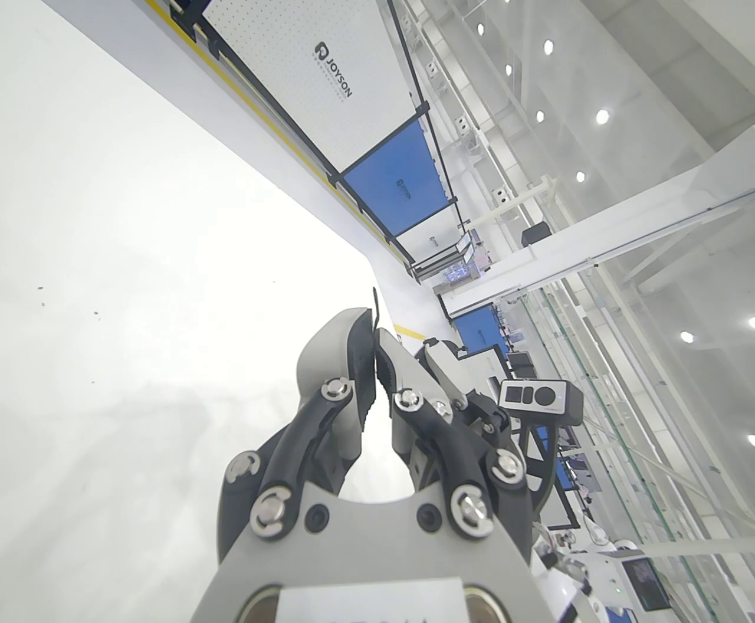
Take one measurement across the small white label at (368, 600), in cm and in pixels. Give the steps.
True size ≈ 3.4 cm
Edges: (279, 600), (464, 600)
Apparent size = 464 - 279 = 185 px
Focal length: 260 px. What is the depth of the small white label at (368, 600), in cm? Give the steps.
Depth = focal length * true size / apparent size = 260 * 3.4 / 185 = 4.8 cm
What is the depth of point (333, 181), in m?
2.32
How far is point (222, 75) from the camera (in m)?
1.55
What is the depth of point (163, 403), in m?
0.20
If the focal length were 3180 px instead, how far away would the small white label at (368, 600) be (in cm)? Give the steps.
Depth = focal length * true size / apparent size = 3180 * 3.4 / 185 = 58.4 cm
